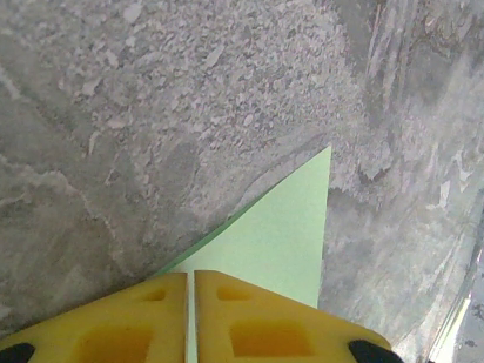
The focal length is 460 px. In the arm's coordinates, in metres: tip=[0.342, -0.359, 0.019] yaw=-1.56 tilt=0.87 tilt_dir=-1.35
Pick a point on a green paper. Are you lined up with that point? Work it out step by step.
Green paper: pixel (268, 244)
Going straight down, the gripper lands at: (172, 287)
Error right in the picture ≈ 0.037 m
Error up in the picture ≈ -0.007 m, after correcting for the viewing angle (in raw pixels, the point is above the landing spot)
Picture right, in the arm's axes = (cos(yaw), sin(yaw)) = (cos(-1.56), sin(-1.56)) = (0.011, -1.000)
Picture up, in the arm's axes = (-sin(yaw), cos(yaw)) = (1.000, 0.011)
Move = error right × picture right + error up × picture up = 0.037 × (0.011, -1.000) + (-0.007) × (1.000, 0.011) = (-0.007, -0.037) m
New position = tip + move = (0.342, -0.359) + (-0.007, -0.037) = (0.335, -0.396) m
Length of the move = √((-0.007)² + (-0.037)²) = 0.038 m
Lined up (within 0.02 m)? 0.038 ≥ 0.02, so no
